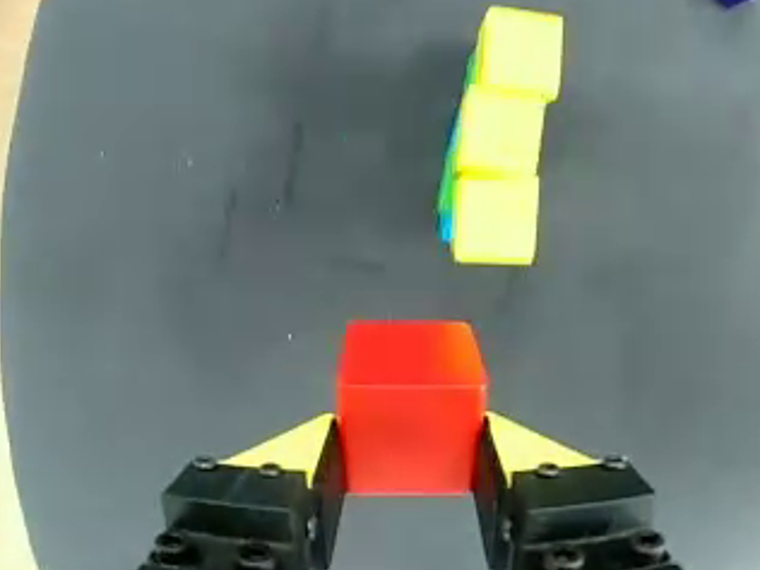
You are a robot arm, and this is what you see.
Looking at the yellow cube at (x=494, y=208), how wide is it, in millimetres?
About 32 mm
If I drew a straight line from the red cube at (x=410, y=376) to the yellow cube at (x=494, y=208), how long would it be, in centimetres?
About 9.7 cm
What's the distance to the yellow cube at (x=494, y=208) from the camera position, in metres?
About 0.186 m
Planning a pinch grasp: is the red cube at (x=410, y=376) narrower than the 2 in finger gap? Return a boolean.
True
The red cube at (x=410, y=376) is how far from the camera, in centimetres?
About 10.2 cm
